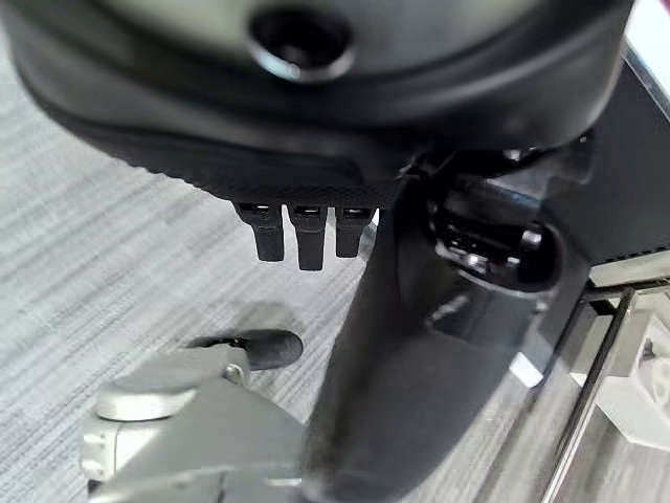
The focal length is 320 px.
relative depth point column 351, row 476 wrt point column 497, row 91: 1.7 inches
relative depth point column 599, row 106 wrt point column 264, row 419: -6.1 inches
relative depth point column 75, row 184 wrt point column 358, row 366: 18.2 inches
